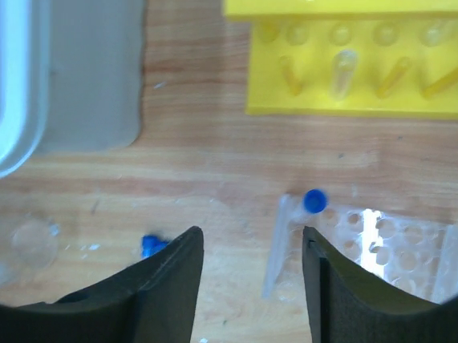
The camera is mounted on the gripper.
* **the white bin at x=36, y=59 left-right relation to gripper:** left
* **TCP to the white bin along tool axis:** 0.06 m
